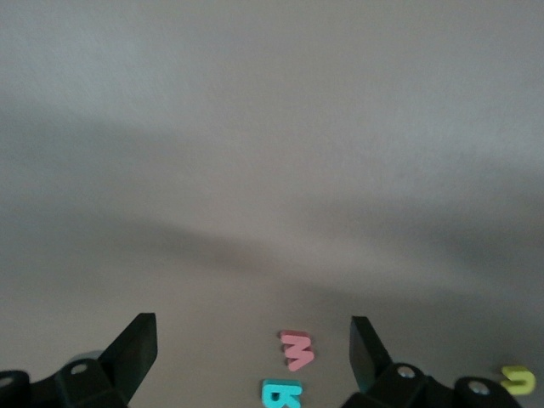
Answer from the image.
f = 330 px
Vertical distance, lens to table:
0.26 m
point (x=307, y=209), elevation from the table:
0.00 m
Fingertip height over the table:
0.11 m
